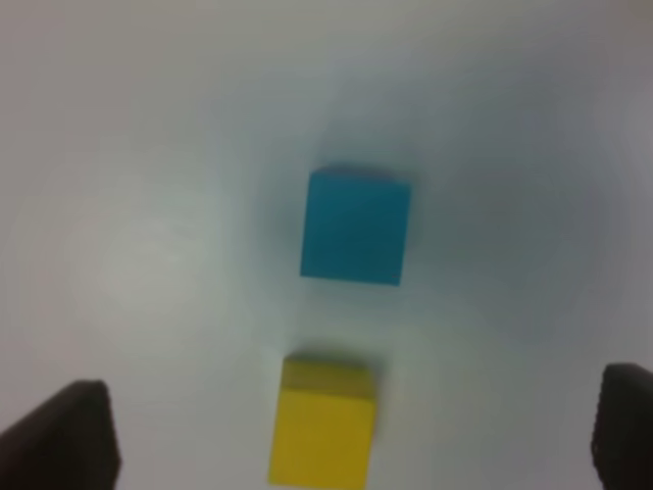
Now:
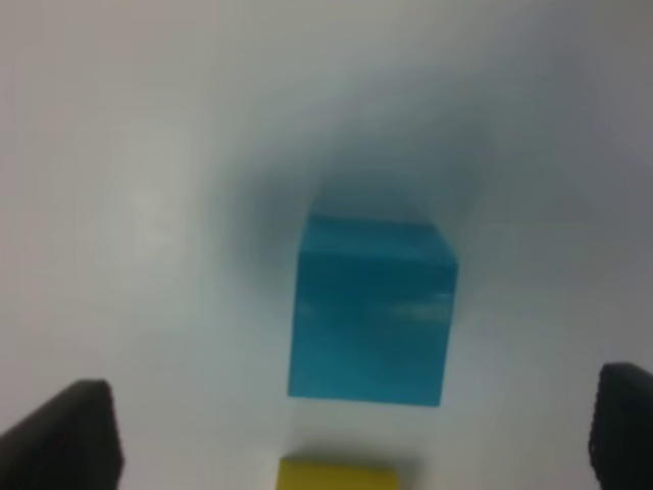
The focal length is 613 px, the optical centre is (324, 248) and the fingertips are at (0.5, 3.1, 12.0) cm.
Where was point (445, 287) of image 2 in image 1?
[402, 200]
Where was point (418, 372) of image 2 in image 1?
[385, 257]
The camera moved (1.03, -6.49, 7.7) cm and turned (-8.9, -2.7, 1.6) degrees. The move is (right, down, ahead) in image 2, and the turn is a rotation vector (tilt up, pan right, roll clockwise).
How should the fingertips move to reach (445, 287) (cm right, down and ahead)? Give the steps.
Match in image 1: (402, 200)
Lens distortion: small
With the camera's turn undone = (402, 200) rotated by (8.9, 2.7, -1.6) degrees = (431, 99)
Disparity in y = 99 - 287 = -188 px
Pixels from centre = 99 - 248 = -149 px
Depth = (focal length * move down - pixels from centre * move ahead) / disparity = (613 * (-6.49) - (-149) * 7.7) / (-188) = (-3978.37 - (-1147.3)) / (-188) = -2831.07 / (-188) = 15.1 cm
Right of the camera = (x - centre x) * depth / focal length = (445 - 324) * 15.1 / 613 = 3.0 cm
Down from the camera = (y - centre y) * depth / focal length = (287 - 248) * 15.1 / 613 = 1.0 cm
From the fingertips = (right, down, depth) - fingertips = (3.0, 1.0, 15.1) - (0.5, 3.1, 12.0) = (2.5, -2.1, 3.1) cm
Between the fingers? no
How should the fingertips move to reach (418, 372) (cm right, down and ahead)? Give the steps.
Match in image 1: (385, 257)
Lens distortion: small
With the camera's turn undone = (385, 257) rotated by (8.9, 2.7, -1.6) degrees = (414, 159)
Disparity in y = 159 - 372 = -213 px
Pixels from centre = 159 - 248 = -89 px
Depth = (focal length * move down - pixels from centre * move ahead) / disparity = (613 * (-6.49) - (-89) * 7.7) / (-213) = (-3978.37 - (-685.3)) / (-213) = -3293.07 / (-213) = 15.5 cm
Right of the camera = (x - centre x) * depth / focal length = (418 - 324) * 15.5 / 613 = 2.4 cm
Down from the camera = (y - centre y) * depth / focal length = (372 - 248) * 15.5 / 613 = 3.1 cm
From the fingertips = (right, down, depth) - fingertips = (2.4, 3.1, 15.5) - (0.5, 3.1, 12.0) = (1.9, 0.0, 3.5) cm
Between the fingers? no
